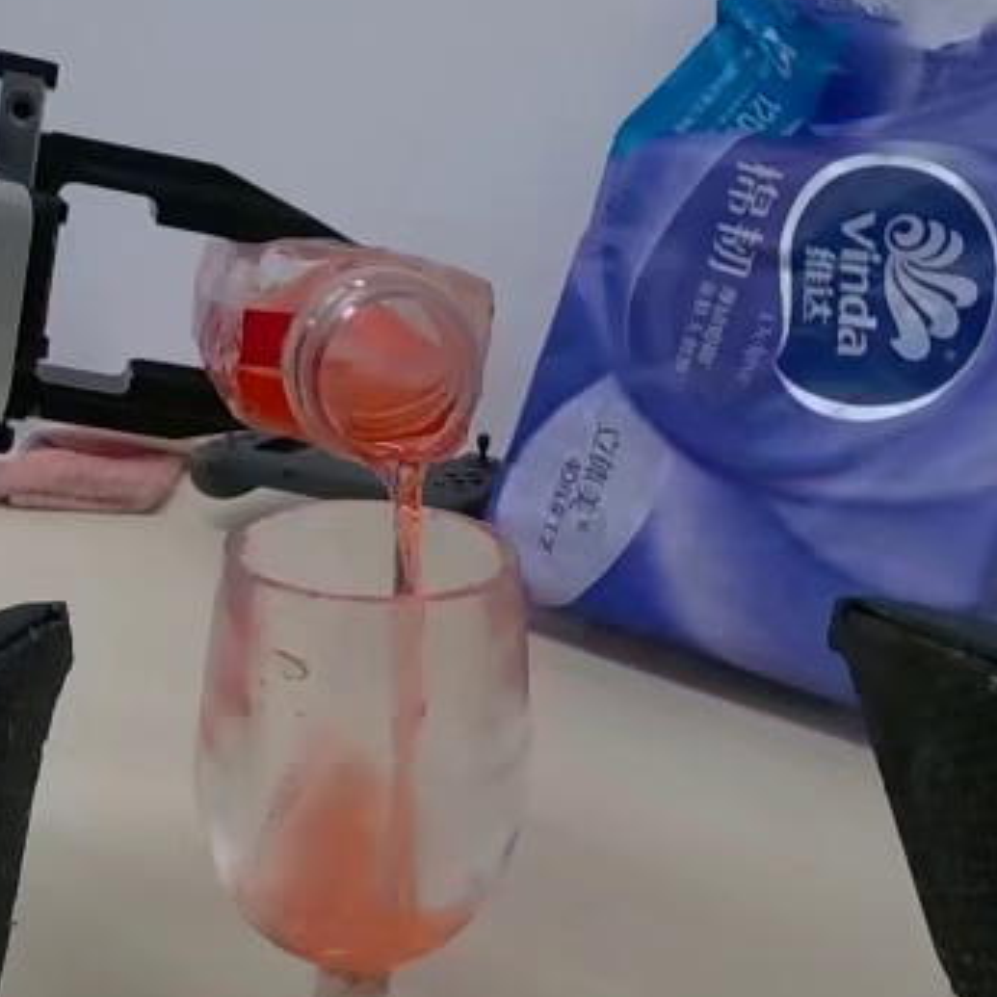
Input: Distance of the bottle near (388,385) from the lens?
Options: 0.231 m | 0.462 m | 0.924 m | 0.115 m
Output: 0.231 m
Input: Test: the bottle near (388,385) width greater than 0.018 m?
Options: Yes | No
Output: Yes
Input: How long is the bottle near (388,385) at its longest point?
Options: 0.066 m | 0.139 m
Output: 0.066 m
